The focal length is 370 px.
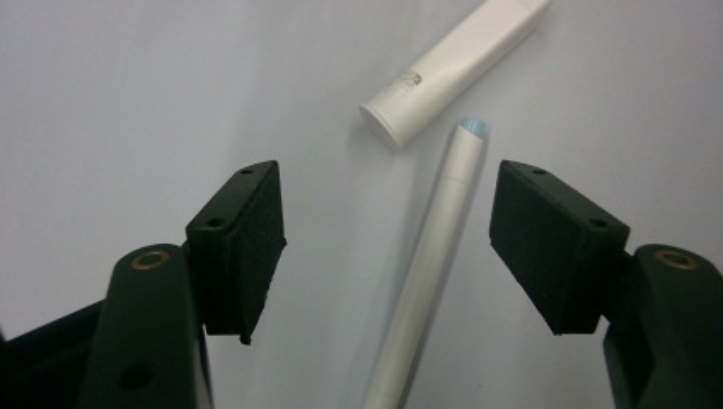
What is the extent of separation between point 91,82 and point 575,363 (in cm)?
27.7

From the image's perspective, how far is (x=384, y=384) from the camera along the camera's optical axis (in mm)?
158

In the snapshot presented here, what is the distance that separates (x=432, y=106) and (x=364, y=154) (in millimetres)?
39

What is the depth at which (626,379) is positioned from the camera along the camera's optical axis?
64 mm

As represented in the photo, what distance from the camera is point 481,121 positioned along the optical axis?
0.530ft

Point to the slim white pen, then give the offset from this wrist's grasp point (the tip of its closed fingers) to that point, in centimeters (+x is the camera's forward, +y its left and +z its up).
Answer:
(432, 263), offset (4.6, -2.0, -2.3)

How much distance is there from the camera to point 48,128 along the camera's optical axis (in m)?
0.204

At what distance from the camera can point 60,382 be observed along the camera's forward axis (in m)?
0.061

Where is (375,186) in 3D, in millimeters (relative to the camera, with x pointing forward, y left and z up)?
(171, -7, 8)

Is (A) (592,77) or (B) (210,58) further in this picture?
(B) (210,58)

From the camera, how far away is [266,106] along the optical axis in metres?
0.185

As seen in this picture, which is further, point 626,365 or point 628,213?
point 628,213

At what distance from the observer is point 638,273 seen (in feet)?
0.222

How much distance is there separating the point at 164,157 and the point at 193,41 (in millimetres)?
64

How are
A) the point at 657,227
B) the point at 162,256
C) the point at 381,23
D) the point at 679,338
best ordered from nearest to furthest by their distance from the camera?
the point at 679,338, the point at 162,256, the point at 657,227, the point at 381,23

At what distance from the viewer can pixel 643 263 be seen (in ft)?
0.223

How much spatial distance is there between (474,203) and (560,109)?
0.184 feet

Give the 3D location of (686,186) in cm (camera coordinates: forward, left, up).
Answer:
(15.1, -13.4, 0.7)
